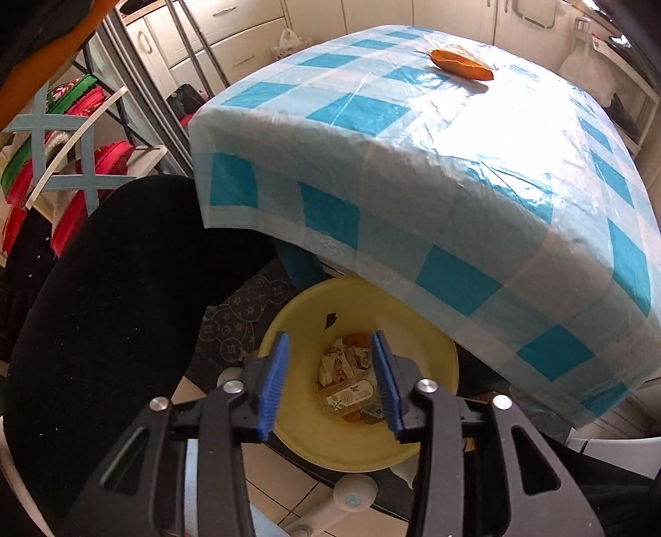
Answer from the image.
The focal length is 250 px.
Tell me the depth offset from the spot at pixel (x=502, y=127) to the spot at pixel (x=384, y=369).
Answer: -4.6 cm
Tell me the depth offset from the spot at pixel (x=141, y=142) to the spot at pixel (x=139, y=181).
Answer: -19.2 cm
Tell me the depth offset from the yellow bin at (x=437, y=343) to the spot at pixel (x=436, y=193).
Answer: -16.1 cm
